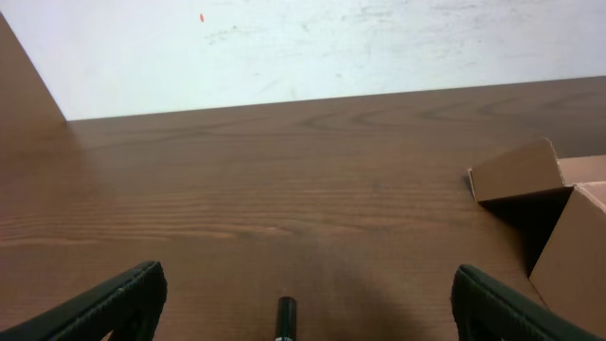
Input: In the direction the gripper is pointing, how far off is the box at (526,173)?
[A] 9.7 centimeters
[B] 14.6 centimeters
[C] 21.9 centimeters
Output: B
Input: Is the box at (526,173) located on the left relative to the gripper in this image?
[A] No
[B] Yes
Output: A
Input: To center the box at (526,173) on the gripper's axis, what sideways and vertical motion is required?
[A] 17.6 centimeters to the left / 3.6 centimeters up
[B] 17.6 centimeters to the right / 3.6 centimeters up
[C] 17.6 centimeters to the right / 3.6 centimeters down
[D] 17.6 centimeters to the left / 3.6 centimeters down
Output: C
